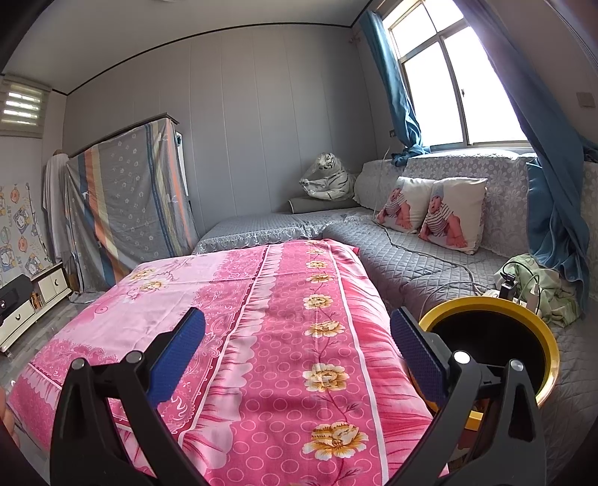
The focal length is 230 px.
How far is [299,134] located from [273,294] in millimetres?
2391

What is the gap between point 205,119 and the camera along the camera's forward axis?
2196 mm

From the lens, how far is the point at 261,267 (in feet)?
1.894

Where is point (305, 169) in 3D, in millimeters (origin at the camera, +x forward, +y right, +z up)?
(2524, 80, 840)

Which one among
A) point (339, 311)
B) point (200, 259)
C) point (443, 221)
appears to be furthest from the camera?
point (443, 221)

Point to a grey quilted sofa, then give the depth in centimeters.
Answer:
(411,262), 80.6 centimeters

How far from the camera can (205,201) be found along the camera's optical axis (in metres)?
2.433

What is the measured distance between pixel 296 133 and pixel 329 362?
2.577 meters

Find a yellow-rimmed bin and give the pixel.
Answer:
(523, 329)

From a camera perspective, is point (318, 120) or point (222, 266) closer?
point (222, 266)

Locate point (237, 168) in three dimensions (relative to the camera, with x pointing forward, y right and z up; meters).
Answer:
(2.407, -0.684, 0.827)

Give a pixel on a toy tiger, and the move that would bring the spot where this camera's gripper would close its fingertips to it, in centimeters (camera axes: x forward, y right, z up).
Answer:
[329,180], offset (221.3, 32.0, 69.9)

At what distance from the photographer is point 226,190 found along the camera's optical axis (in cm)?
244.4

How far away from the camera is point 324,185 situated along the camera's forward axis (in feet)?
7.671

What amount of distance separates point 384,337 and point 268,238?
4.572 feet

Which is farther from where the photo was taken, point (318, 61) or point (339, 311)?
point (318, 61)

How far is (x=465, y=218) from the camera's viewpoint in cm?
86.0

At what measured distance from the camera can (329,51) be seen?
217.8cm

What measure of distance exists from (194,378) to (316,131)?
2669 millimetres

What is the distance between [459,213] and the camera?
88.8 centimetres
